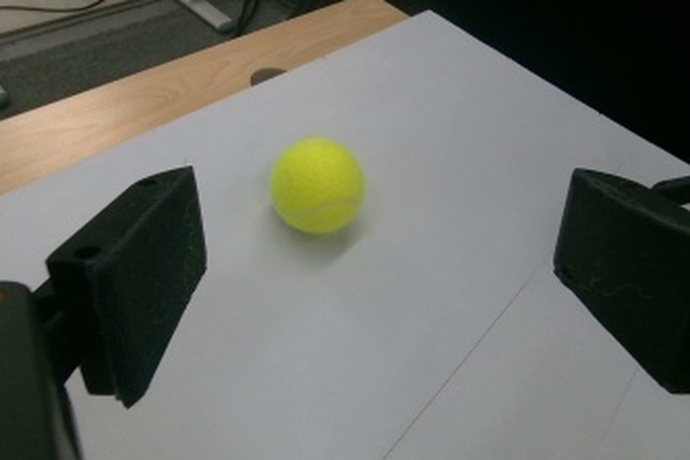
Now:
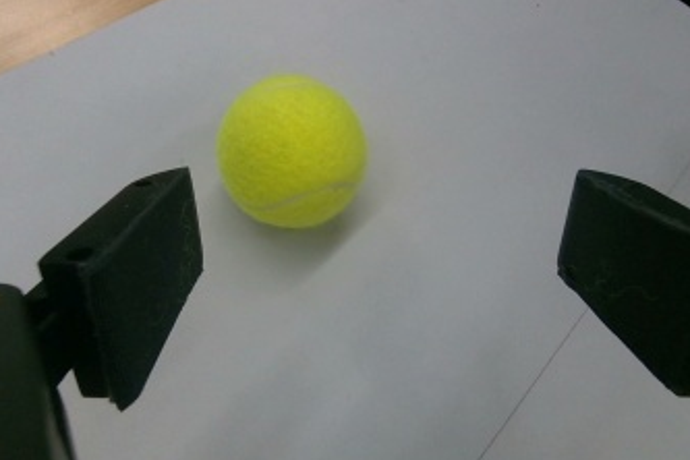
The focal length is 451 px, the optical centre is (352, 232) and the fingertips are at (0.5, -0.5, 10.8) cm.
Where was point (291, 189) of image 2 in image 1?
[319, 201]
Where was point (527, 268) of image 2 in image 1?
[502, 273]
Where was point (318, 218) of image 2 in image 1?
[335, 224]
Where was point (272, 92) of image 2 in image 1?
[308, 146]
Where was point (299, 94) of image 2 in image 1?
[325, 146]
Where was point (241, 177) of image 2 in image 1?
[288, 194]
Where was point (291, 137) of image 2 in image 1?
[320, 169]
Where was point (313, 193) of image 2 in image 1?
[333, 204]
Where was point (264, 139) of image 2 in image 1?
[304, 171]
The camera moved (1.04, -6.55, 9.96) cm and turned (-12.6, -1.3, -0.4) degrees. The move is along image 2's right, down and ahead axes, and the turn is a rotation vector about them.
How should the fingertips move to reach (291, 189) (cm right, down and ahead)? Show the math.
In image 1: (319, 201)
Lens distortion: small
With the camera's turn undone = (319, 201) rotated by (12.6, 1.3, 0.4) degrees = (329, 98)
Shift in y = 98 - 189 = -91 px
Pixels from centre = 98 - 232 = -134 px
Depth = (focal length * move down - pixels from centre * move ahead) / shift = (451 * (-6.55) - (-134) * 9.96) / (-91) = (-2954.05 - (-1334.64)) / (-91) = -1619.41 / (-91) = 17.8 cm
Right of the camera = (x - centre x) * depth / focal length = (291 - 352) * 17.8 / 451 = -2.4 cm
Down from the camera = (y - centre y) * depth / focal length = (189 - 232) * 17.8 / 451 = -1.7 cm
Offset = (right, down, depth) - fingertips = (-2.4, -1.7, 17.8) - (0.5, -0.5, 10.8) = (-2.9, -1.2, 7.0) cm
If I closed now, would that point be between the fingertips? no
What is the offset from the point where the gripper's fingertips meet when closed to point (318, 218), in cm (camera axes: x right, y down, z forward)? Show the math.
In image 1: (335, 224)
Lens distortion: small
With the camera's turn undone = (335, 224) rotated by (12.6, 1.3, 0.4) degrees = (345, 123)
Shift in y = 123 - 218 = -95 px
Pixels from centre = 123 - 232 = -109 px
Depth = (focal length * move down - pixels from centre * move ahead) / shift = (451 * (-6.55) - (-109) * 9.96) / (-95) = (-2954.05 - (-1085.64)) / (-95) = -1868.41 / (-95) = 19.7 cm
Right of the camera = (x - centre x) * depth / focal length = (318 - 352) * 19.7 / 451 = -1.5 cm
Down from the camera = (y - centre y) * depth / focal length = (218 - 232) * 19.7 / 451 = -0.6 cm
Offset = (right, down, depth) - fingertips = (-1.5, -0.6, 19.7) - (0.5, -0.5, 10.8) = (-2.0, -0.1, 8.9) cm
If I closed now, would that point be between the fingertips? no
